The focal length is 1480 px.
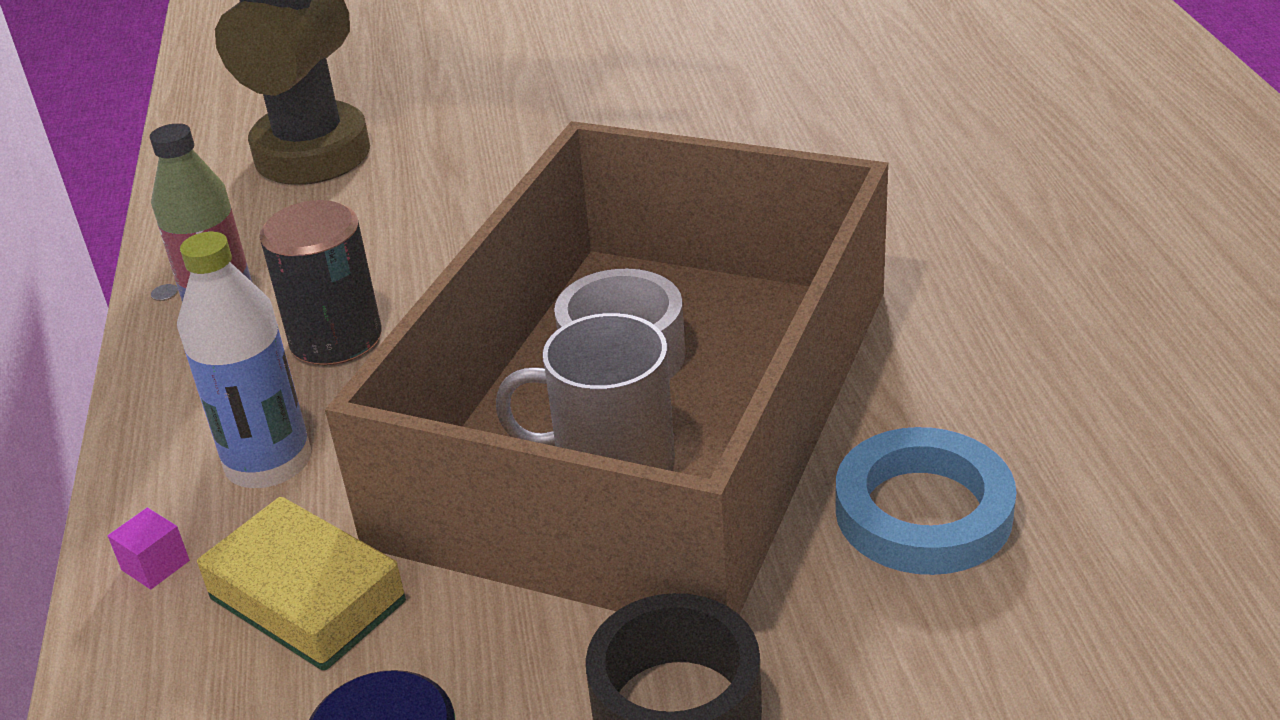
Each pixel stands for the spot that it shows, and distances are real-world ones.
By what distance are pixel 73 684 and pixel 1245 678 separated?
0.70m

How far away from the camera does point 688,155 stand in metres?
1.15

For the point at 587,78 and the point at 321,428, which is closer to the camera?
the point at 321,428

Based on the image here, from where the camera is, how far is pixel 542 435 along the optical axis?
3.344 feet

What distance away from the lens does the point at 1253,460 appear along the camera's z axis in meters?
0.99

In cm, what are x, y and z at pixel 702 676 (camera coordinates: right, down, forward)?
(3.7, 18.9, 88.0)

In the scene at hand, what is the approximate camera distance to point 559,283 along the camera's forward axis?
1198mm

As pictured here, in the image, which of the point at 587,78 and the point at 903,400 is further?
the point at 587,78

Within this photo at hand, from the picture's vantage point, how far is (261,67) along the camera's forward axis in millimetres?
1315

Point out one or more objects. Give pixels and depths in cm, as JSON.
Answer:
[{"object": "sponge", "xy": [302, 582], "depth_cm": 91.5}]

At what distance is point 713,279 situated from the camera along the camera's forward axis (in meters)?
1.20

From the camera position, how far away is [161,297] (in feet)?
4.07

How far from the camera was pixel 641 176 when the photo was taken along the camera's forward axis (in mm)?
1182

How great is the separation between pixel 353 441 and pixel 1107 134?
78.3 cm

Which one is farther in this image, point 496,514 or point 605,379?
point 605,379

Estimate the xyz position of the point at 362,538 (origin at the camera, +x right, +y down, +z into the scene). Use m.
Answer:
(-0.184, 0.119, 0.981)

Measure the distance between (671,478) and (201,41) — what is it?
41.07 inches

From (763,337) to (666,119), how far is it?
371 millimetres
